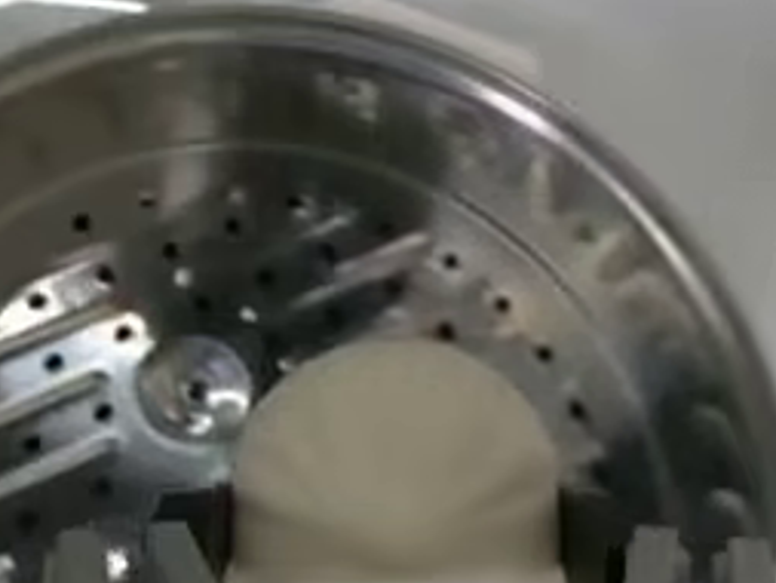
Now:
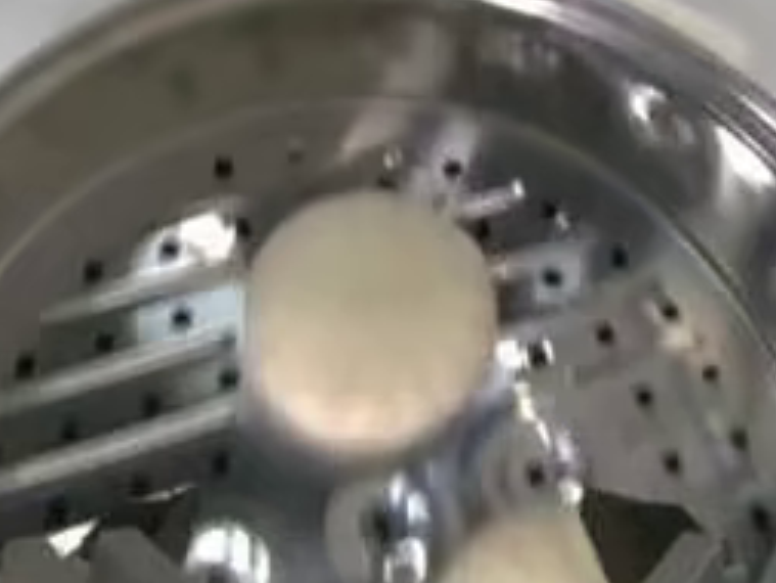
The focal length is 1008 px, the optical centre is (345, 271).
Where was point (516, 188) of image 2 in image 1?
[353, 212]
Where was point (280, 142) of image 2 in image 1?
[133, 193]
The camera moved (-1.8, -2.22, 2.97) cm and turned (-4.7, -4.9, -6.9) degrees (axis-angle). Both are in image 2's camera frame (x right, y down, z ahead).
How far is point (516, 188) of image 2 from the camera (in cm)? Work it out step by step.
Match in image 1: (353, 212)
Lens distortion: small
Without the rotation = (353, 212) rotated by (4.7, 4.9, 6.9) degrees = (452, 135)
Disparity in x = 452 - 516 = -64 px
Pixels from centre = 452 - 345 = 107 px
Depth = (focal length * move right - pixels from centre * move ahead) / disparity = (1008 * (-1.8) - 107 * 2.97) / (-64) = (-1814.4 - 317.79) / (-64) = -2132.19 / (-64) = 33.3 cm
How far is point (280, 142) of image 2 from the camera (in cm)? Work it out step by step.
Match in image 1: (133, 193)
Lens distortion: small
Without the rotation = (133, 193) rotated by (4.7, 4.9, 6.9) degrees = (235, 91)
Disparity in y = 91 - 142 = -51 px
Pixels from centre = 91 - 271 = -180 px
Depth = (focal length * move down - pixels from centre * move ahead) / disparity = (1008 * (-2.22) - (-180) * 2.97) / (-51) = (-2237.76 - (-534.6)) / (-51) = -1703.16 / (-51) = 33.4 cm
